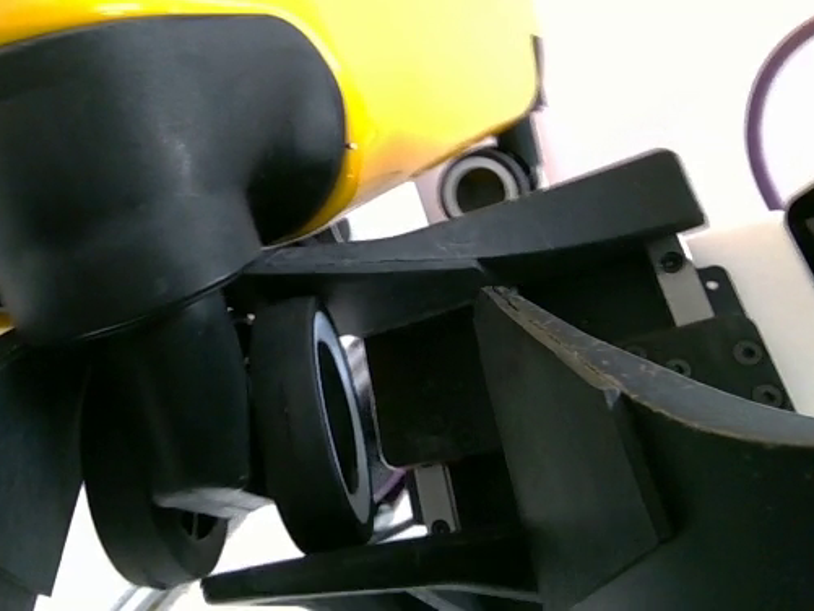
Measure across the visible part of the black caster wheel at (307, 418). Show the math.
True span ≈ 4.9 cm
Edges: (289, 301), (329, 550)
Span in the image = √((329 − 289)² + (550 − 301)²) = 252 px
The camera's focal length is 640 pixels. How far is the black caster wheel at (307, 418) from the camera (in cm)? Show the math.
Depth = focal length × true span / span in the image = 640 × 4.9 / 252 = 12.4 cm
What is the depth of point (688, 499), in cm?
6.5
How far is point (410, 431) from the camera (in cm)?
18.2
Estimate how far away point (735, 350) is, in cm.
14.9
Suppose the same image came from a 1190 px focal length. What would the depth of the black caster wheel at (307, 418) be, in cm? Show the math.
Depth = focal length × true span / span in the image = 1190 × 4.9 / 252 = 23.1 cm
